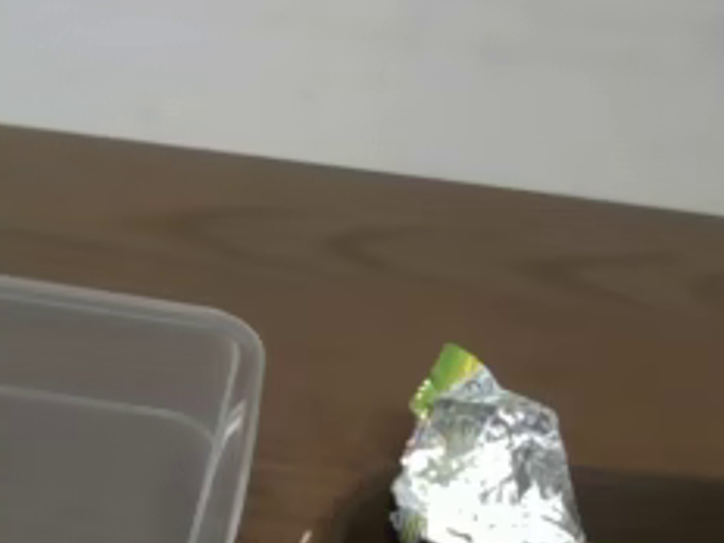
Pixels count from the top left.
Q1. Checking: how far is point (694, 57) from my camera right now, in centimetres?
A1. 59.7 centimetres

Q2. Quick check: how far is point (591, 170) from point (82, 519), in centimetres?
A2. 42.1 centimetres

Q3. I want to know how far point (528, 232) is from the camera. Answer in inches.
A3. 23.0 inches

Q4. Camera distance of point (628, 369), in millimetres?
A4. 469 millimetres

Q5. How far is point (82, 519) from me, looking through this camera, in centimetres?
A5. 30.1 centimetres

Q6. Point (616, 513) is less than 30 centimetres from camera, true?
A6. no

